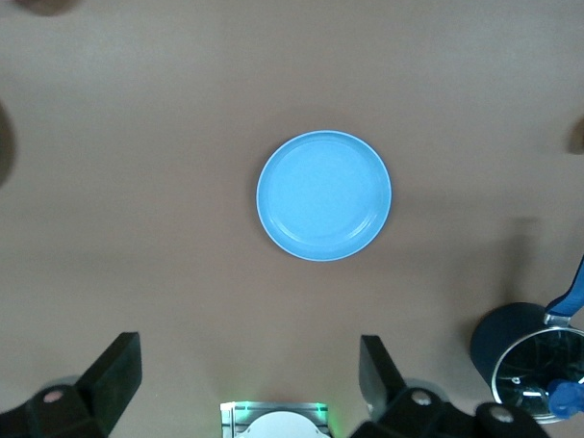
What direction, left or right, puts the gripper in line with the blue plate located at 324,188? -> right
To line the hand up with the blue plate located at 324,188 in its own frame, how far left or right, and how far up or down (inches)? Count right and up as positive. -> 3.3, 1.7
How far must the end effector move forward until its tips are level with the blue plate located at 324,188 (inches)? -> 16.1
